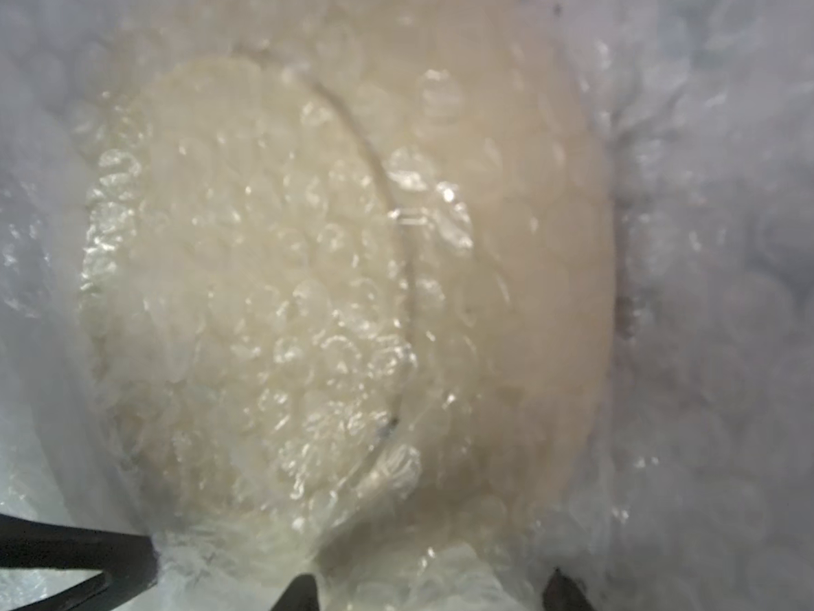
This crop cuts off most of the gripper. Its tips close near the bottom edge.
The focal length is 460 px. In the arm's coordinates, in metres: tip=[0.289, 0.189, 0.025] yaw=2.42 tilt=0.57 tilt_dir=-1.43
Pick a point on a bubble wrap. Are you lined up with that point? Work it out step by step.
Bubble wrap: at (776, 297)
Going straight down, the gripper lands at: (458, 575)
Gap right in the picture ~ 0.056 m
Gap up in the picture ~ 0.060 m
Picture right, in the arm's axes = (cos(yaw), sin(yaw)) = (cos(2.42), sin(2.42)) = (-0.751, 0.661)
Picture up, in the arm's axes = (-sin(yaw), cos(yaw)) = (-0.661, -0.751)
Move = gap right * picture right + gap up * picture up = 0.056 * (-0.751, 0.661) + 0.060 * (-0.661, -0.751) = (-0.082, -0.008) m
New position = tip + move = (0.289, 0.189) + (-0.082, -0.008) = (0.207, 0.181) m
Distance to move = sqrt((-0.082)**2 + (-0.008)**2) = 0.082 m
Lined up (within 0.02 m)? 0.082 >= 0.02, so no
